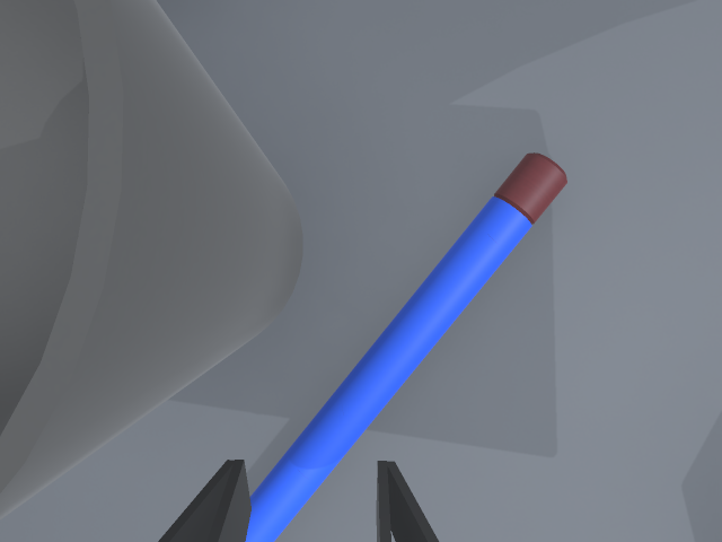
the point at [363, 312] range from camera: 14.0 cm.
the marker at [404, 343] depth value: 12.5 cm.
direct distance the point at [377, 192]–the point at [617, 369]: 7.8 cm.
the point at [617, 369] depth estimate: 12.9 cm.
the point at [474, 344] distance to camera: 13.5 cm.
